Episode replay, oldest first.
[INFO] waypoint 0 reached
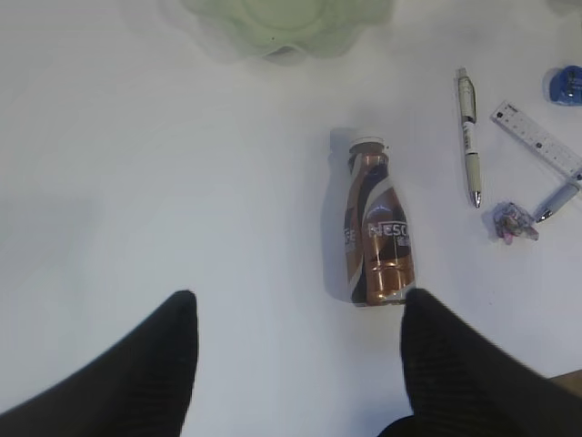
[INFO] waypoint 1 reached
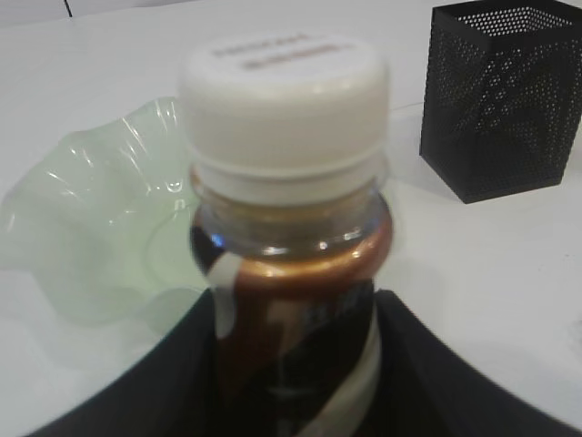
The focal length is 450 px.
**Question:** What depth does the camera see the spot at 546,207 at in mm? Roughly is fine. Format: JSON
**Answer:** {"answer_mm": 295}

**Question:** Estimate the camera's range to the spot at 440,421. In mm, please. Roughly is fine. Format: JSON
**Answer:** {"answer_mm": 65}

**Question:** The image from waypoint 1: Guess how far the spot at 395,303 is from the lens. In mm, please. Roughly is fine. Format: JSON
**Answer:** {"answer_mm": 107}

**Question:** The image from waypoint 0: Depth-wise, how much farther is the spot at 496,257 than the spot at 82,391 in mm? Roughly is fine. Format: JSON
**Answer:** {"answer_mm": 369}

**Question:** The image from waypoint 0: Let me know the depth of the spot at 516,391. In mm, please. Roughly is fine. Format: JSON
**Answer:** {"answer_mm": 73}

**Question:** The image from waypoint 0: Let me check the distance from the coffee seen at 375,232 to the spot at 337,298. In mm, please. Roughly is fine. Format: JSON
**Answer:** {"answer_mm": 81}

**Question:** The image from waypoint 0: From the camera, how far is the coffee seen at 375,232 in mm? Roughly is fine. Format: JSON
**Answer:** {"answer_mm": 384}

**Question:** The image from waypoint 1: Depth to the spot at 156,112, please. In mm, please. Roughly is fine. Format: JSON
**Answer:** {"answer_mm": 333}

